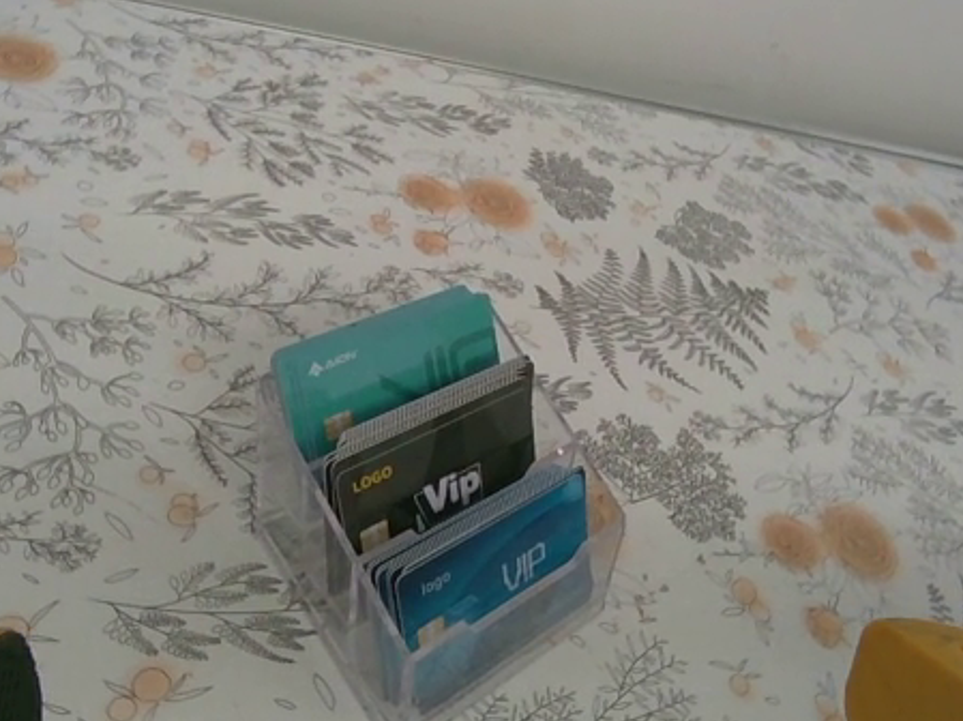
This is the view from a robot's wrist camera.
**Question:** Relative to my fingertips, how far to the side is the card holder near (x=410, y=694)?
**Answer:** 0.3 inches to the left

**Question:** gripper to the teal credit card near (x=357, y=372): go left or go right?
**Answer:** Left

**Question:** By how much should the gripper move forward to bring its tips level with the teal credit card near (x=357, y=372)?
**Answer:** Roughly 7.4 inches

